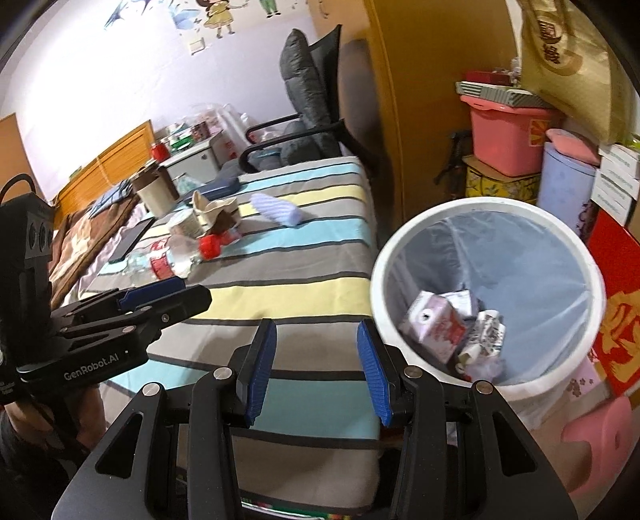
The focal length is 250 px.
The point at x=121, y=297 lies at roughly 0.157 m from the camera.
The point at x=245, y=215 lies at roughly 0.402 m from the camera.
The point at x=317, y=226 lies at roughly 0.316 m from the camera.
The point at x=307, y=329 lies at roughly 0.208 m from the camera.
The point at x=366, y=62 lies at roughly 0.525 m from the camera.
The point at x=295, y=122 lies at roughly 0.765 m from the camera.
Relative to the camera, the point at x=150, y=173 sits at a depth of 0.465 m.
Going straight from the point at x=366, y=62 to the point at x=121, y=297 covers 0.784 m.
